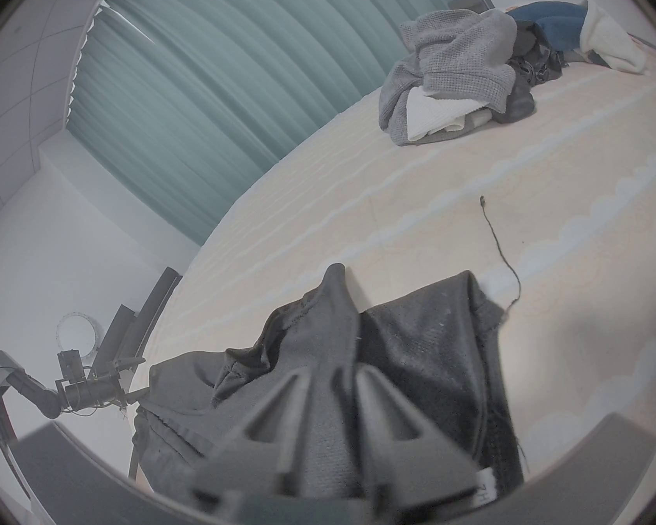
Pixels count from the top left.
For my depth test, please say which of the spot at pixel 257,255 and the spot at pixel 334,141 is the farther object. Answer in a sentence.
Given the spot at pixel 257,255 and the spot at pixel 334,141, the farther one from the lens is the spot at pixel 334,141.
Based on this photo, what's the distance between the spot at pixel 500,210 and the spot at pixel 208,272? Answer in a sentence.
The Euclidean distance from the spot at pixel 500,210 to the spot at pixel 208,272 measures 64.6 centimeters.
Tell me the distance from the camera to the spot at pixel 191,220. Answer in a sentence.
Measured from the camera, the spot at pixel 191,220 is 199.9 centimeters away.
